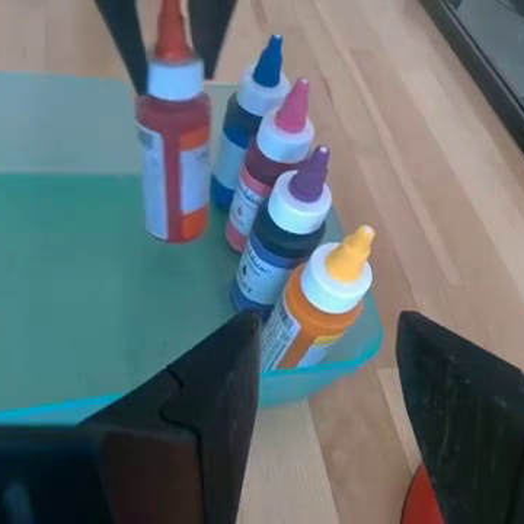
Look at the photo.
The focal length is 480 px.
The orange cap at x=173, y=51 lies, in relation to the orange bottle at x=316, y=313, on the left side of it in the image.
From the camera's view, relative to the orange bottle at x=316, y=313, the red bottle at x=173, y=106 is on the left.
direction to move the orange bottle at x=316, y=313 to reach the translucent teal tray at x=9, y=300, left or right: left
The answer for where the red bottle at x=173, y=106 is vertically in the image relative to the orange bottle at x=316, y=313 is up.
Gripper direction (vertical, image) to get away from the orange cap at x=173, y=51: down.
